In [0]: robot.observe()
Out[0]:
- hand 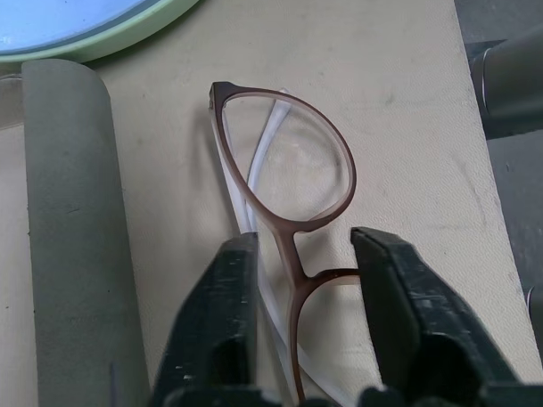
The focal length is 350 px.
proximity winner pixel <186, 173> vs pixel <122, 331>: pixel <122, 331>
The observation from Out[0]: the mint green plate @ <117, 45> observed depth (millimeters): 133
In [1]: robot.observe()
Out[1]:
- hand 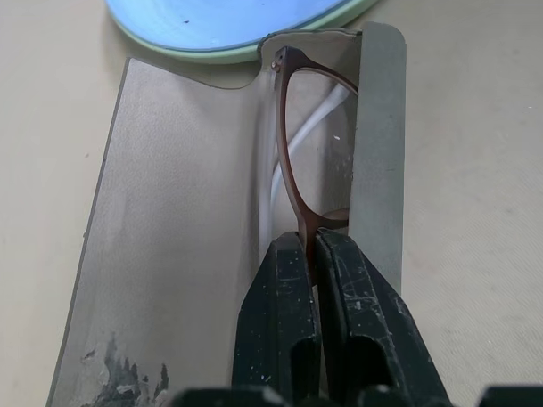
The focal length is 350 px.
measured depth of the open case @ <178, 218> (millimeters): 138
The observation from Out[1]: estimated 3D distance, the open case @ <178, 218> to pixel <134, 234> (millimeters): 18
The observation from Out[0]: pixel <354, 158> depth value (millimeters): 123
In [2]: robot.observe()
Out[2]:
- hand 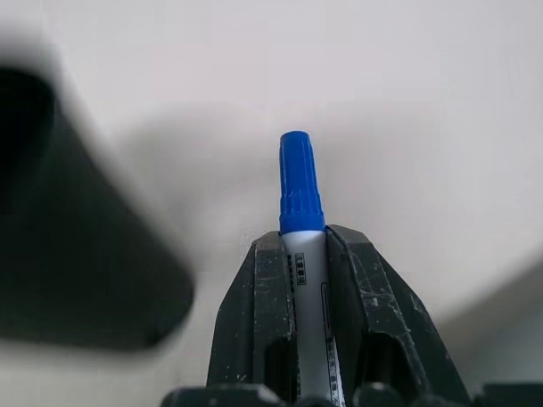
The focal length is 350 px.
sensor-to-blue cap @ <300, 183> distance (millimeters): 103
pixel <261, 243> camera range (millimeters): 92
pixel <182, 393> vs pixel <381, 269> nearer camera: pixel <182, 393>
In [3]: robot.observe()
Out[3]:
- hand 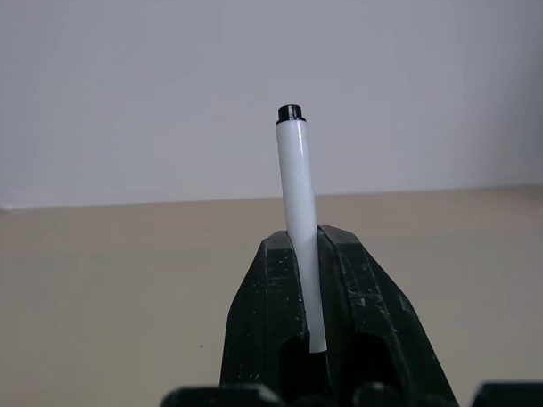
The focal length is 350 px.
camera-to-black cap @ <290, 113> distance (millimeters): 95
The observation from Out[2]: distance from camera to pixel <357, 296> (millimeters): 68
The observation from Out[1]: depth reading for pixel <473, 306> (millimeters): 111
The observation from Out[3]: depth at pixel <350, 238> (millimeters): 83
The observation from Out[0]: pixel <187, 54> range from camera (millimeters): 133
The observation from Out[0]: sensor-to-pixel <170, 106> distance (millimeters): 130
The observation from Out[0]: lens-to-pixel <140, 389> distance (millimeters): 98
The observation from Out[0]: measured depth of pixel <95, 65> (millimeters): 134
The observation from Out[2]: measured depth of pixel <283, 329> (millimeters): 62
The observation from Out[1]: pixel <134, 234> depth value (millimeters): 137
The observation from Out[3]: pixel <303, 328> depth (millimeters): 61
